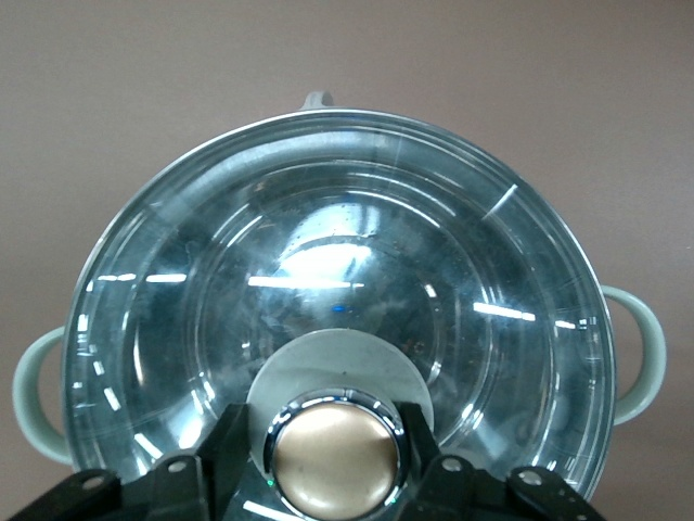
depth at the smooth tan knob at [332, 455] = 13.2 cm
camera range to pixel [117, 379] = 17.9 cm
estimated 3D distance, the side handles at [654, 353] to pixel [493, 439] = 9.0 cm
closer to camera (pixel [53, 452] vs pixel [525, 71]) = pixel [53, 452]
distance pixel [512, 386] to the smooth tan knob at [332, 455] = 9.6 cm
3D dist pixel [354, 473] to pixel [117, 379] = 11.3 cm
